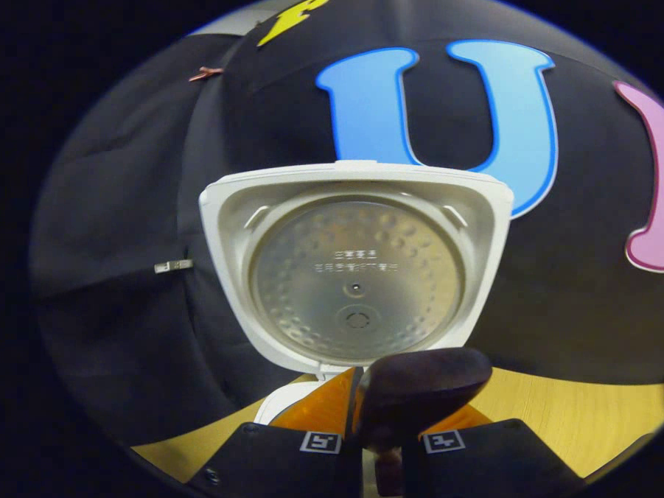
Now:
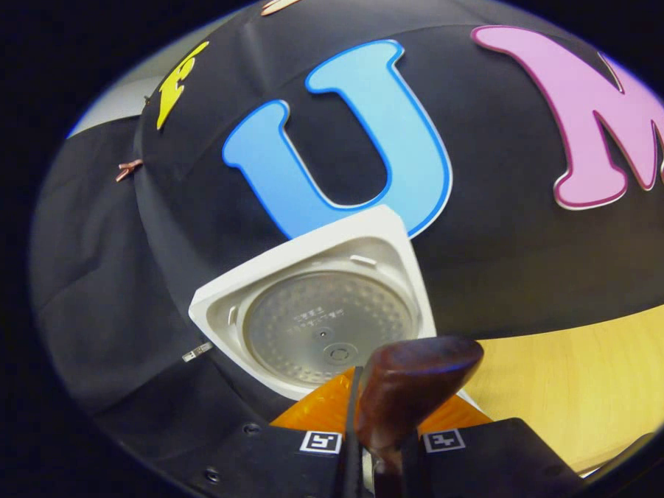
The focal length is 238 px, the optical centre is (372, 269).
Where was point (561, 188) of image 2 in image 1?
[634, 240]
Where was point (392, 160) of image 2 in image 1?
[502, 142]
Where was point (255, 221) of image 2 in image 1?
[314, 144]
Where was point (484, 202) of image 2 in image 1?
[565, 221]
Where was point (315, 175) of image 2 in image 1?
[412, 125]
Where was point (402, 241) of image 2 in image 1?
[503, 216]
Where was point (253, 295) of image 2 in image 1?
[301, 201]
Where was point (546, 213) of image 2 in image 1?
[610, 257]
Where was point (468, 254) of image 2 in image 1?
[523, 267]
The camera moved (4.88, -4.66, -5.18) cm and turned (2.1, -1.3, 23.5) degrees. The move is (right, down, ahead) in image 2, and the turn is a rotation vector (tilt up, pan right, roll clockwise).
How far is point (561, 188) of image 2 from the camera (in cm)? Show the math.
Match in image 1: (634, 240)
Lens distortion: too large to triangulate
Depth ≈ 19.4 cm
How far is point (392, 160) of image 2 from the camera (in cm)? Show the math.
Match in image 1: (502, 142)
Lens distortion: too large to triangulate
Depth ≈ 24.9 cm
